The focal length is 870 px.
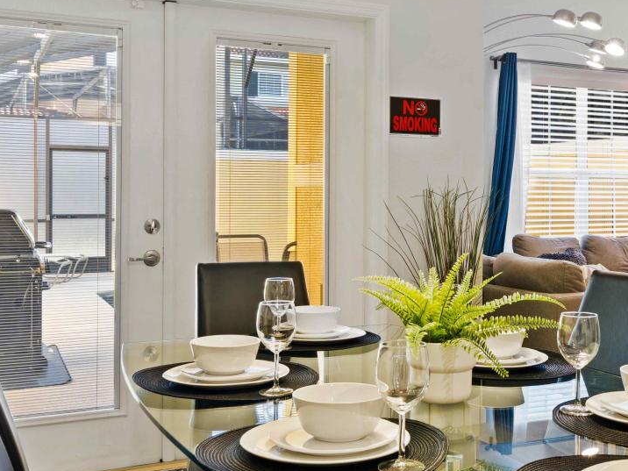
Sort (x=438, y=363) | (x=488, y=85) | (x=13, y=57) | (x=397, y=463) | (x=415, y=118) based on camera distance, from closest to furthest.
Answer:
(x=397, y=463) < (x=438, y=363) < (x=13, y=57) < (x=415, y=118) < (x=488, y=85)

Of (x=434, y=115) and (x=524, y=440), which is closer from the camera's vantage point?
(x=524, y=440)

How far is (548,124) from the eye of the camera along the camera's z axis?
22.6ft

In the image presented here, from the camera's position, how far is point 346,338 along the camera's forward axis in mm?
2578

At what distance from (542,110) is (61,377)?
15.0 feet

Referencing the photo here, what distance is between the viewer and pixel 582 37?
682 centimetres

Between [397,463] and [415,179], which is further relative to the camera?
[415,179]

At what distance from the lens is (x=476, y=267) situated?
4359 millimetres

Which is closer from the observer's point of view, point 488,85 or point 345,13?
point 345,13

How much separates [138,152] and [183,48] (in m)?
0.48

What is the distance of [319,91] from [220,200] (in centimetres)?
68

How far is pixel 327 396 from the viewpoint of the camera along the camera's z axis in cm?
149

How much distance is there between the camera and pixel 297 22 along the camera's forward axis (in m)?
3.91

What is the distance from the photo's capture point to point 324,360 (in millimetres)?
2293

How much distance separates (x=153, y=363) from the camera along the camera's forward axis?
7.66 feet

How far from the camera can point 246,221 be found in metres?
3.86

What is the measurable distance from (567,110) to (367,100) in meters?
3.46

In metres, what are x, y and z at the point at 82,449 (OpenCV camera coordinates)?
(-0.89, 0.84, 3.62)

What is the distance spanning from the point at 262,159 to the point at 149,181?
1.64 ft

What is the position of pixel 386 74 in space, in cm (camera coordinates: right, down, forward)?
(34, -76, 402)

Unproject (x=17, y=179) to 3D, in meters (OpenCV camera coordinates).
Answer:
(-1.12, -0.22, 3.50)

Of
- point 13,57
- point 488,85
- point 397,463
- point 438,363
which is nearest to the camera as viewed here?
point 397,463

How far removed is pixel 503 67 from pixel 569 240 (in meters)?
1.43
